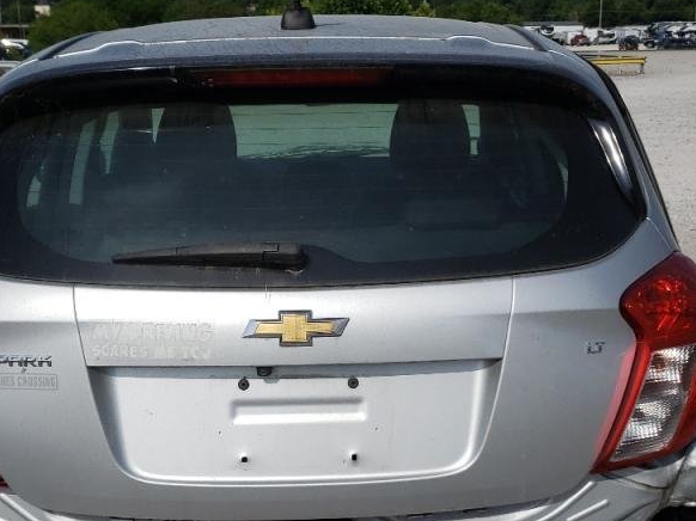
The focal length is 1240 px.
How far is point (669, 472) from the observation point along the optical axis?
2743 millimetres

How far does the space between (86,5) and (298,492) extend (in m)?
65.1

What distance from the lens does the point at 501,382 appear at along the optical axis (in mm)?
2590

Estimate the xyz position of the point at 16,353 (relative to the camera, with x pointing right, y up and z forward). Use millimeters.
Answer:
(-690, -193, 2559)

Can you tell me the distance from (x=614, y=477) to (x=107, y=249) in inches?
47.5

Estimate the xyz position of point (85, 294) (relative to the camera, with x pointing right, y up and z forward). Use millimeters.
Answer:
(-545, -71, 2563)

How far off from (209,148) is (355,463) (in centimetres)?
77

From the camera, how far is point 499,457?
2.62 meters

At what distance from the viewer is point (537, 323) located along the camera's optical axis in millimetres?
2581

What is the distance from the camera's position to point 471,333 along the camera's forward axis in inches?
101

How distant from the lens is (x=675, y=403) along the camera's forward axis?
2.70 m

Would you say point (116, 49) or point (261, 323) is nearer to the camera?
point (261, 323)

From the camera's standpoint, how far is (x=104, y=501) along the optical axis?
8.57 feet

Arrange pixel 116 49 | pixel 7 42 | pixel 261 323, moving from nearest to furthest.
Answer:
pixel 261 323, pixel 116 49, pixel 7 42

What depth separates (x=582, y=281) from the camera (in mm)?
2626

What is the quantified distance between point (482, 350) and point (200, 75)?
871 mm

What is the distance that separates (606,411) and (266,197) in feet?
2.84

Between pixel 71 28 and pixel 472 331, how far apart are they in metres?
58.7

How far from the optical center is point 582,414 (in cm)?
262

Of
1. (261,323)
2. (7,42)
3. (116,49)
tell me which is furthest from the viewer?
(7,42)

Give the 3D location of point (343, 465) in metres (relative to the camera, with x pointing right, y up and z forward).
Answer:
(-0.01, -0.43, 2.61)

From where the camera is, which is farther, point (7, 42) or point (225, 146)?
point (7, 42)

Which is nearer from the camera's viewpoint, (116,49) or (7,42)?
(116,49)
